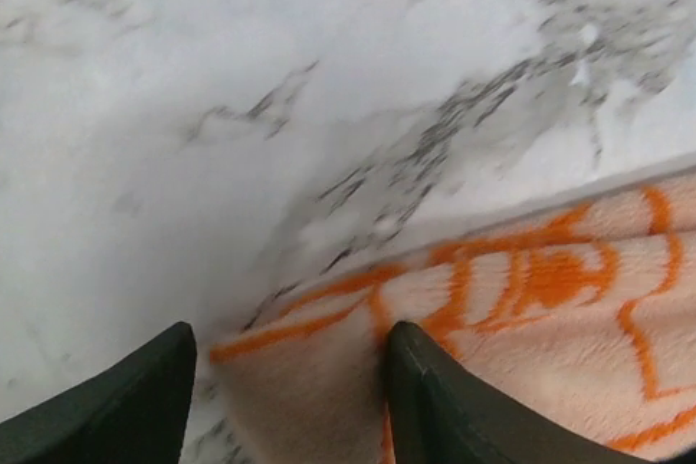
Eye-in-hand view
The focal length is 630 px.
Q: How far is the towel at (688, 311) from my fingertips in cm?
A: about 10.7 centimetres
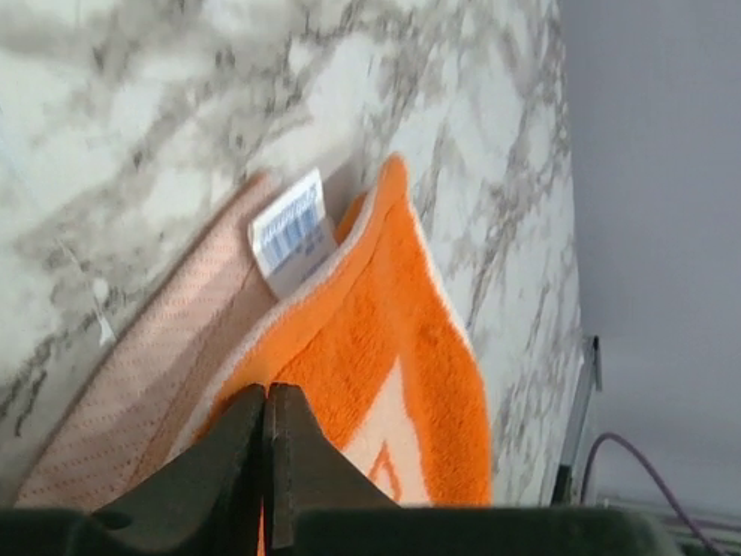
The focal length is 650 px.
Q: How far is the small white tag from my fingertips in cm?
A: about 6.4 centimetres
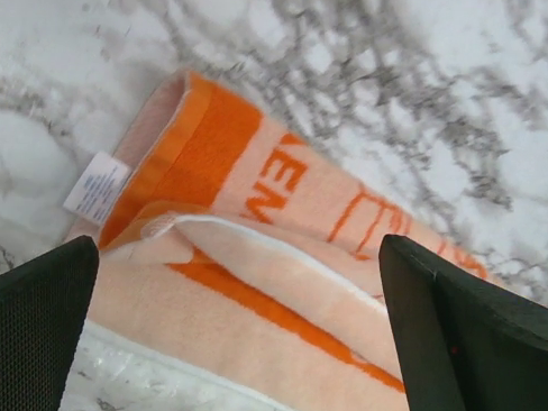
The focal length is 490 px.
Q: How far is the white care label from my fingertips in cm?
A: about 14.5 centimetres
